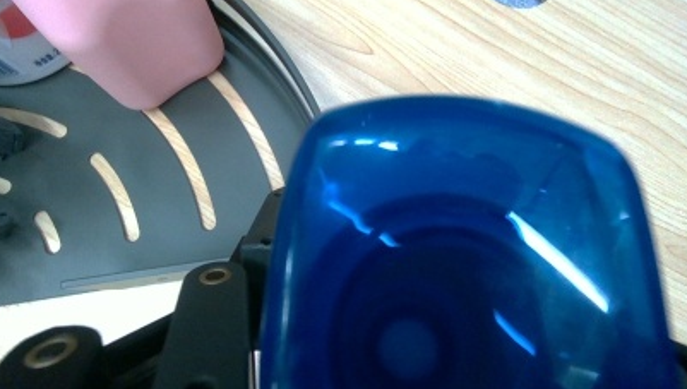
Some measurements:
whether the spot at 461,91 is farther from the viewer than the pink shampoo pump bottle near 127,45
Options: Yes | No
Yes
